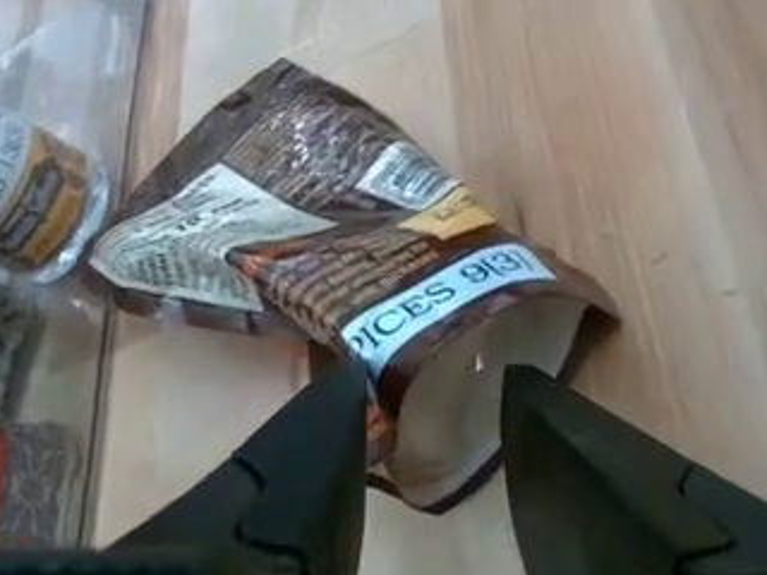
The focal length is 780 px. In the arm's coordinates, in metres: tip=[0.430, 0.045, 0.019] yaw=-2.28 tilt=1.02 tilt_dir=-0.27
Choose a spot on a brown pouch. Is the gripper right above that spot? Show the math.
Brown pouch: at (343, 283)
Going straight down, the gripper lands at: (441, 397)
Offset right in the picture ~ -0.015 m
Offset up in the picture ~ 0.022 m
Picture right, in the arm's axes = (cos(yaw), sin(yaw)) = (cos(-2.28), sin(-2.28)) = (-0.651, -0.759)
Picture up, in the arm's axes = (-sin(yaw), cos(yaw)) = (0.759, -0.651)
Move = offset right * picture right + offset up * picture up = -0.015 * (-0.651, -0.759) + 0.022 * (0.759, -0.651) = (0.026, -0.003) m
Target = tip + move = (0.430, 0.045) + (0.026, -0.003) = (0.456, 0.042) m
Distance to move = sqrt(0.026**2 + (-0.003)**2) = 0.026 m
Lined up (within 0.02 m)? 0.026 >= 0.02, so no
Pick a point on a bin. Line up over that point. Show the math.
Bin: at (116, 68)
Going straight down, the gripper lands at: (441, 397)
Offset right in the picture ~ -0.127 m
Offset up in the picture ~ 0.148 m
Picture right, in the arm's axes = (cos(yaw), sin(yaw)) = (cos(-2.28), sin(-2.28)) = (-0.651, -0.759)
Picture up, in the arm's axes = (-sin(yaw), cos(yaw)) = (0.759, -0.651)
Move = offset right * picture right + offset up * picture up = -0.127 * (-0.651, -0.759) + 0.148 * (0.759, -0.651) = (0.195, 0.000) m
Target = tip + move = (0.430, 0.045) + (0.195, 0.000) = (0.625, 0.045) m
Distance to move = sqrt(0.195**2 + 0.000**2) = 0.195 m
Lined up before the move (within 0.02 m)? 0.195 >= 0.02, so no
